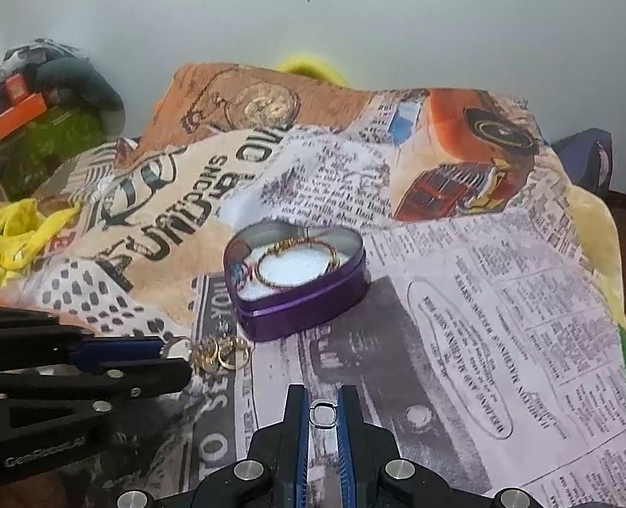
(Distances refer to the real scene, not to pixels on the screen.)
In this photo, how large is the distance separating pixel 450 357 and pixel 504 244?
0.428 ft

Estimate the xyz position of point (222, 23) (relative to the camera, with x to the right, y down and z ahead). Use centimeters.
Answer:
(-35.3, -93.4, 125.2)

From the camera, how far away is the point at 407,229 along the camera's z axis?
12.15 inches

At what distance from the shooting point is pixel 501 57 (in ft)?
3.70

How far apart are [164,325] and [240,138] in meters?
0.26

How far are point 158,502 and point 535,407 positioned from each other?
18.7 cm

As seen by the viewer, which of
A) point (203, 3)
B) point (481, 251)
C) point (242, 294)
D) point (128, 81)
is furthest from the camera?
point (128, 81)

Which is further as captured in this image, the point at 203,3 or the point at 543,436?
the point at 203,3

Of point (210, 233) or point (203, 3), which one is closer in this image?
point (210, 233)

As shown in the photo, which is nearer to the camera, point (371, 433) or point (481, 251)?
point (371, 433)

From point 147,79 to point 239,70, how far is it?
1.06 metres

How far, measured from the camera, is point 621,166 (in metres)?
1.24

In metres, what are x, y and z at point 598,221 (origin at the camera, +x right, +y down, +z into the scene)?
(0.366, -0.057, 0.377)

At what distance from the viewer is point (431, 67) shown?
4.038ft

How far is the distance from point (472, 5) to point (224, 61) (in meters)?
0.98

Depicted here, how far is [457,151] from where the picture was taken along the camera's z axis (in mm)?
540

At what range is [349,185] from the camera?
351 mm

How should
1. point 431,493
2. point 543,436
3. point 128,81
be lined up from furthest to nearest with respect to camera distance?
point 128,81
point 543,436
point 431,493

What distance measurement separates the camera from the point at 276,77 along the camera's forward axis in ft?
2.32

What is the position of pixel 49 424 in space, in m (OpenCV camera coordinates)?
(-0.085, 0.051, 0.087)

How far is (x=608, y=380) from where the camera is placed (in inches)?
6.65

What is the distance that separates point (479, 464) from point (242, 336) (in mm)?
163

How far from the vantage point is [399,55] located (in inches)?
48.43
